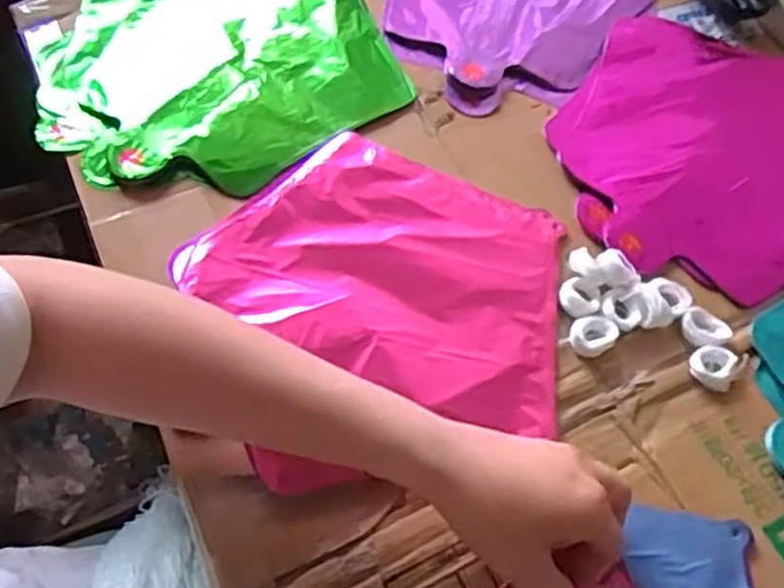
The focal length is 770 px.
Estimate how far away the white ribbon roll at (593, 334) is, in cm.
46.3
